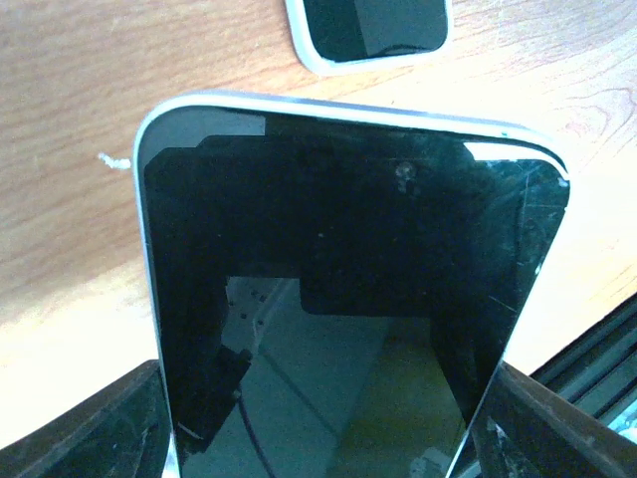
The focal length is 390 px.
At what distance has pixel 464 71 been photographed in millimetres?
195

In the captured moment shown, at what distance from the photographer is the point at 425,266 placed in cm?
7.4

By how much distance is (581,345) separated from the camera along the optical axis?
26.8cm

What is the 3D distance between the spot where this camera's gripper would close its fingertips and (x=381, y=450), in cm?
2.3

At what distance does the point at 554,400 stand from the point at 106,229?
14.2 cm

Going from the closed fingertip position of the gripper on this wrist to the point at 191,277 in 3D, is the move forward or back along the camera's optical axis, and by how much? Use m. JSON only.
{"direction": "back", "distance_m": 0.019}

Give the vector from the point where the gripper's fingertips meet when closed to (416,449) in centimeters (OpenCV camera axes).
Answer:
(2.4, 1.7, 0.0)

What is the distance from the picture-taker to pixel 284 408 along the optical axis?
0.091 m

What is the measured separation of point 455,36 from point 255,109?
0.170 metres

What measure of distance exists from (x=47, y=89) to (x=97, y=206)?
0.041 metres

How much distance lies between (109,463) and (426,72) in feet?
0.628

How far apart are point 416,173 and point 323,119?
1.8 cm

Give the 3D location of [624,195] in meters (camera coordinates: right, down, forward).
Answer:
(0.212, -0.031, 0.264)

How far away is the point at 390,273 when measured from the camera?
75mm

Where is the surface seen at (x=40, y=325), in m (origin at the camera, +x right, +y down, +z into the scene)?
(-0.097, 0.030, 0.136)

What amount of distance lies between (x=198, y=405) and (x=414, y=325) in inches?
2.06

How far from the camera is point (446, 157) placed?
0.064 meters

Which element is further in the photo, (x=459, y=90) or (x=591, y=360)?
(x=591, y=360)

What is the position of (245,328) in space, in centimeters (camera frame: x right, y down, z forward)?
(-1.5, 1.8, 8.1)

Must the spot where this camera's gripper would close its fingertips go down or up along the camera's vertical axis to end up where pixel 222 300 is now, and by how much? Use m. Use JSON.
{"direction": "up", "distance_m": 0.023}

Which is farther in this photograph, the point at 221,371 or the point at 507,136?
the point at 221,371

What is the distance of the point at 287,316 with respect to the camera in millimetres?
80

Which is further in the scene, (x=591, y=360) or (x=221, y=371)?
(x=591, y=360)

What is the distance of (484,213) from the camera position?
6.8cm

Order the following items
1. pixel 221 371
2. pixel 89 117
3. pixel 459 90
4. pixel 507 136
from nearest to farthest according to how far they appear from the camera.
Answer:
pixel 507 136
pixel 221 371
pixel 89 117
pixel 459 90

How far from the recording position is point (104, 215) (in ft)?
0.457

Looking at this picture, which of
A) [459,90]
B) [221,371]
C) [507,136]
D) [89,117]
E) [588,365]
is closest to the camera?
[507,136]
